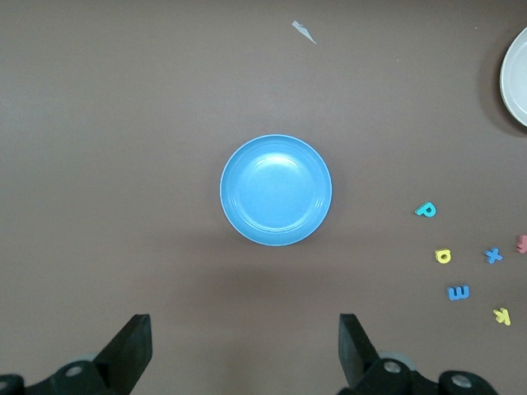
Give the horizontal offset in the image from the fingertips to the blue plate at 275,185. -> 27 mm to the right
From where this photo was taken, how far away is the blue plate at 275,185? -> ~579 mm
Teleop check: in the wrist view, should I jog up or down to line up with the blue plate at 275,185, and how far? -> 54 mm up
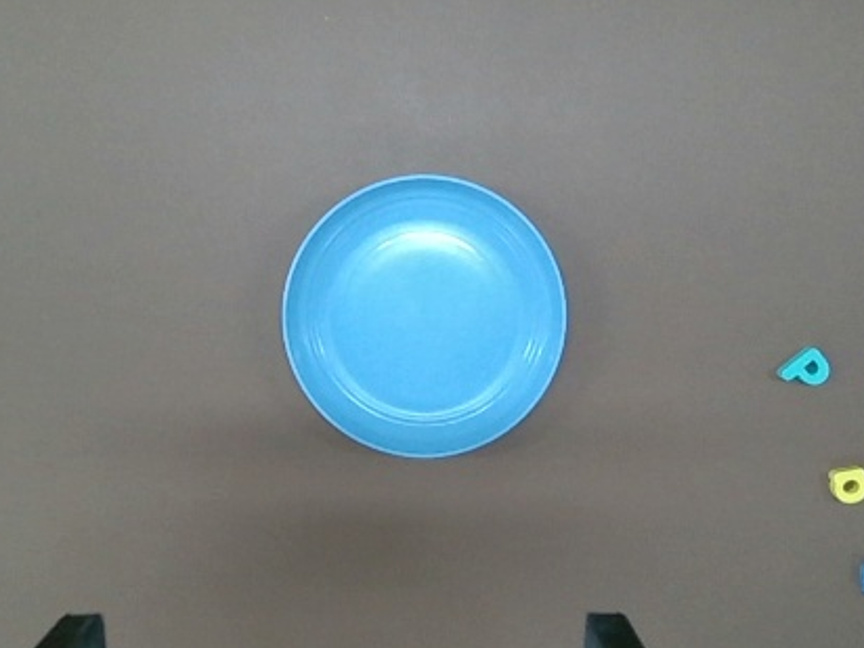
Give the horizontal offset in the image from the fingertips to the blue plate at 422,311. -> 27 mm to the right
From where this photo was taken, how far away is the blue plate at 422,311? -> ~583 mm
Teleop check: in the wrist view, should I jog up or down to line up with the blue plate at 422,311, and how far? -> 36 mm up
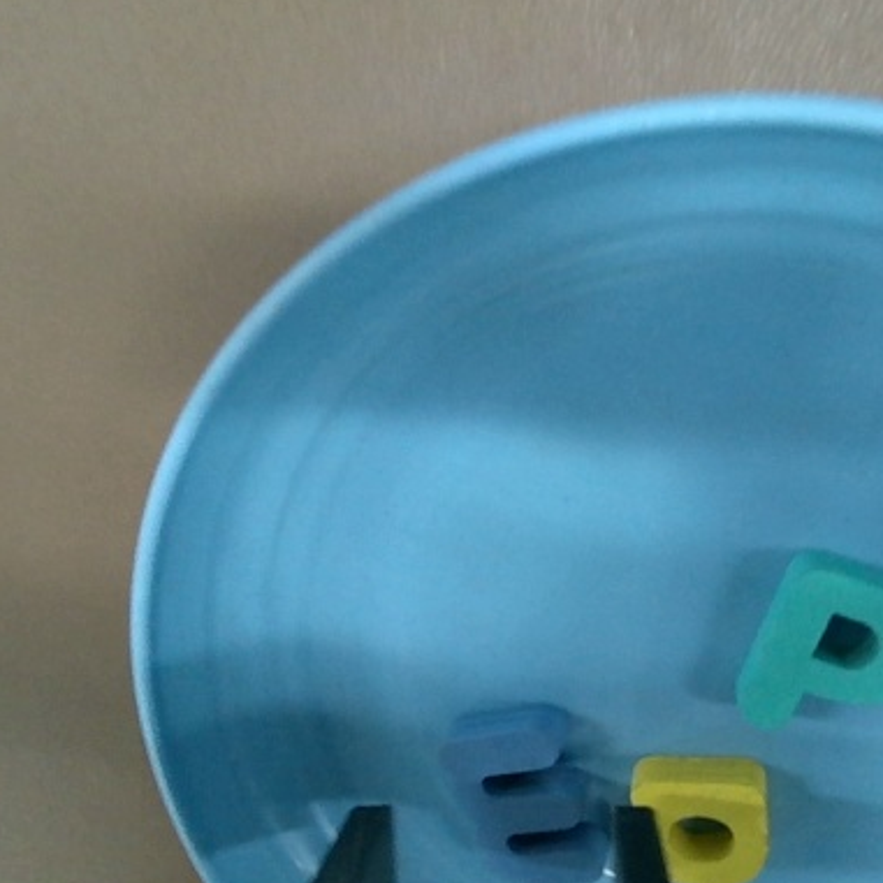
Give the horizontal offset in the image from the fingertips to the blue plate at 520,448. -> 4 mm to the right
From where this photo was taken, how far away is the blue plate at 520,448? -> ~146 mm
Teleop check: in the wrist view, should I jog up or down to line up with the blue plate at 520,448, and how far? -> 75 mm up
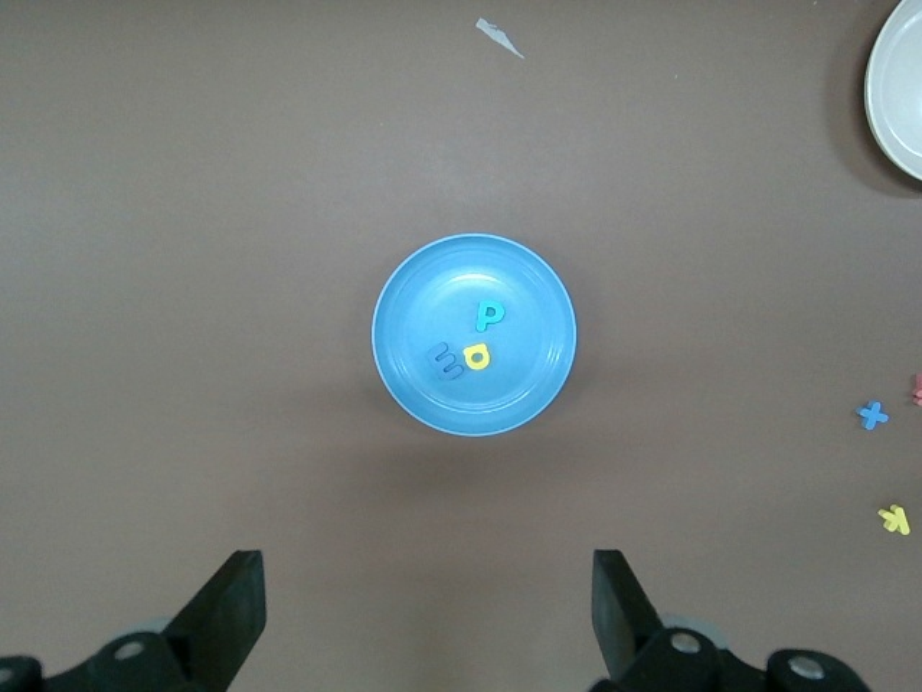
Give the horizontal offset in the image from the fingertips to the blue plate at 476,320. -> 20 mm to the right
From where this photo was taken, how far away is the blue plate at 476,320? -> ~555 mm
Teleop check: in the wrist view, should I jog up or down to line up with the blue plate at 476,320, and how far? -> 59 mm up
